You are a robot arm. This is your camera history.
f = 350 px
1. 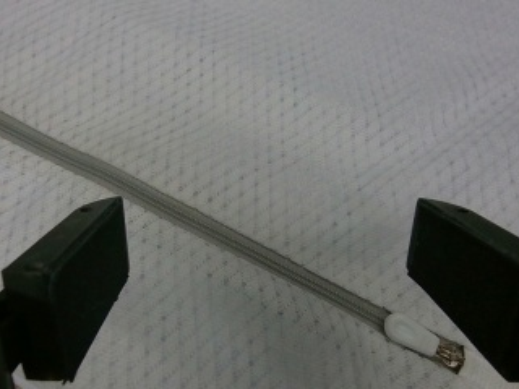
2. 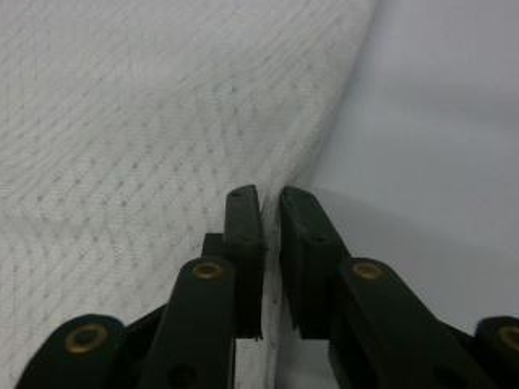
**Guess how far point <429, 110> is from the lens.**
approx. 0.15 m

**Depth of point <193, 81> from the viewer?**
approx. 0.16 m

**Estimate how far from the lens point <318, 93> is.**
approx. 0.14 m

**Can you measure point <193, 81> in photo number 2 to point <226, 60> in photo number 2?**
approx. 0.02 m

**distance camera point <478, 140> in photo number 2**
approx. 0.14 m

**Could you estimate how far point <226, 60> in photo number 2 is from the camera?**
approx. 0.16 m

